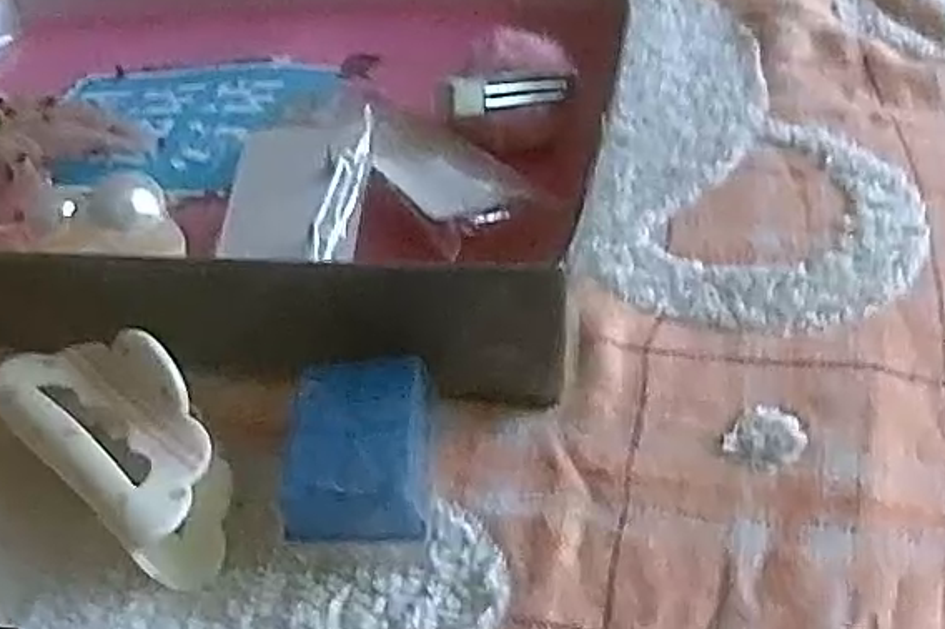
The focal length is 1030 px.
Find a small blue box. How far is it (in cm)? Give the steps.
Pixel: (358, 416)
Opposite edges: (285, 449), (430, 449)
Apparent size = 430 - 285 = 145 px
Physical size ≈ 3.2 cm
Depth = focal length * physical size / apparent size = 1030 * 3.2 / 145 = 22.7 cm
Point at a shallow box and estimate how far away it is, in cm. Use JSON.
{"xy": [386, 4], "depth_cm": 41.0}
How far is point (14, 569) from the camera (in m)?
0.23
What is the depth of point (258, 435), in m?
0.26
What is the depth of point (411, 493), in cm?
21.7
